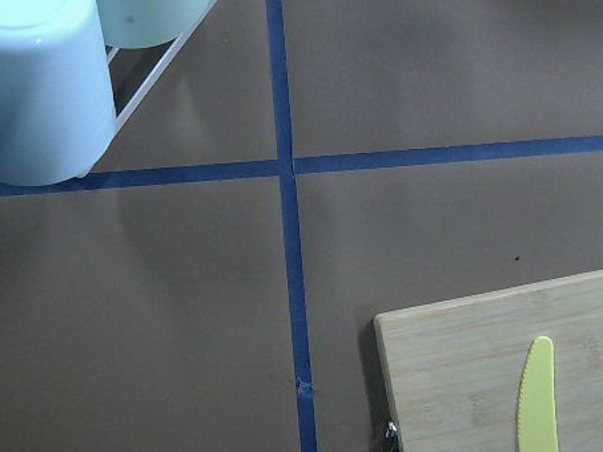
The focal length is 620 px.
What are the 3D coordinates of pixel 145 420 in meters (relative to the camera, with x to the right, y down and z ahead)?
(-0.093, 0.117, 0.368)

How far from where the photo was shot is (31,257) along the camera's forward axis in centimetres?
36.6

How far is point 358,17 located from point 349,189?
106 millimetres

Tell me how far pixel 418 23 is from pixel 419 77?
3.4 cm

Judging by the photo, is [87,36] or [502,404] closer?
[87,36]

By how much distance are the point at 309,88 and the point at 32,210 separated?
183 millimetres

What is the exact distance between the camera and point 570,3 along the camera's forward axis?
0.392m

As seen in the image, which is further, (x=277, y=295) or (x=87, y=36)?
(x=277, y=295)

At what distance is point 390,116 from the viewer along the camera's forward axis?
383 mm

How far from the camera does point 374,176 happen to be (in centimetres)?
38.2

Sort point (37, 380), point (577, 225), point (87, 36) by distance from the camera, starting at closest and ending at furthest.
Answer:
point (87, 36) < point (37, 380) < point (577, 225)

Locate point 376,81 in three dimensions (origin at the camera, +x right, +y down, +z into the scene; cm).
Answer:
(4.6, -8.9, 38.3)

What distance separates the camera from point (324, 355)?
1.235 feet

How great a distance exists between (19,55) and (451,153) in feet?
0.842

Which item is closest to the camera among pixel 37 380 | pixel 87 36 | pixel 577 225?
pixel 87 36

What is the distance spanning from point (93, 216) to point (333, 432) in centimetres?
19.5

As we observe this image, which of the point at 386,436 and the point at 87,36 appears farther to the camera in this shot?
the point at 386,436

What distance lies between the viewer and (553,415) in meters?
0.372

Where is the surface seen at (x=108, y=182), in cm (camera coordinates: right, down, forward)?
(-11.7, -2.6, 37.1)

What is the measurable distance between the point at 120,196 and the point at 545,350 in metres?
0.270

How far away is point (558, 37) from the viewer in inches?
15.40

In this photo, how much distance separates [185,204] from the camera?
374mm

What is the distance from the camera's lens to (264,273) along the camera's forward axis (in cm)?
37.6
